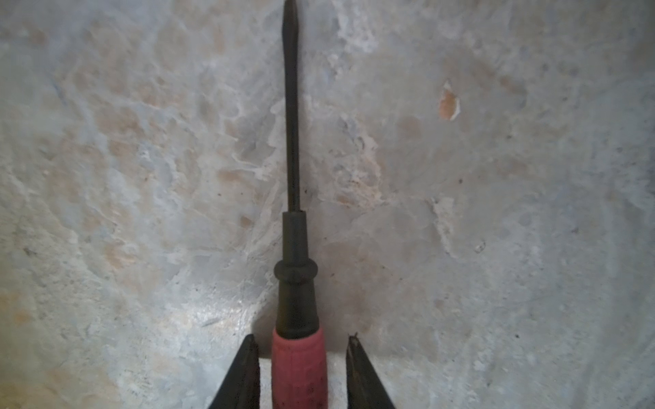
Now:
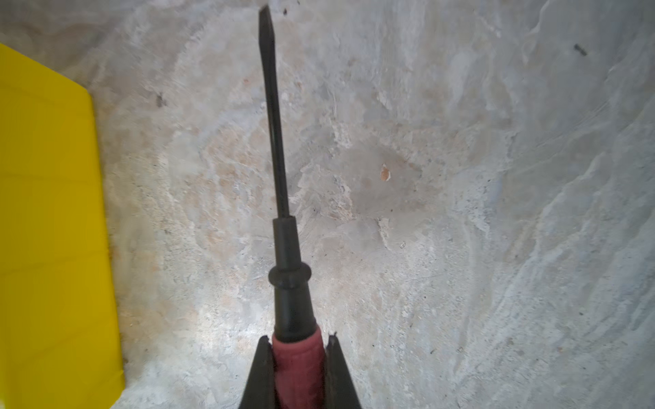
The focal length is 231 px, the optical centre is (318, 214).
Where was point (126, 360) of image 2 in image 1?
out of view
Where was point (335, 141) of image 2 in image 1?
[340, 38]
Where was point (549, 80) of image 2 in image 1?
out of view
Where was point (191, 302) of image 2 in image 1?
[101, 368]
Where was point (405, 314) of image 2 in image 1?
[480, 365]
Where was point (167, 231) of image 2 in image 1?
[29, 251]
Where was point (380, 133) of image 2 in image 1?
[439, 12]
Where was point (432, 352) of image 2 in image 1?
out of view
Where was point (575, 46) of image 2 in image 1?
out of view
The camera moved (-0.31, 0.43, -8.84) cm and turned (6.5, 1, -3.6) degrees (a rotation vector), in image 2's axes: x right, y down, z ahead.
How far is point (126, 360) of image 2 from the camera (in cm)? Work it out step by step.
Same point in image 1: out of view, so can't triangulate
Depth ≈ 18.3 cm
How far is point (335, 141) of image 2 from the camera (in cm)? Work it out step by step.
Same point in image 1: (340, 38)
Lens distortion: small, but non-square pixels can throw off triangulation
Depth ≈ 17.6 cm
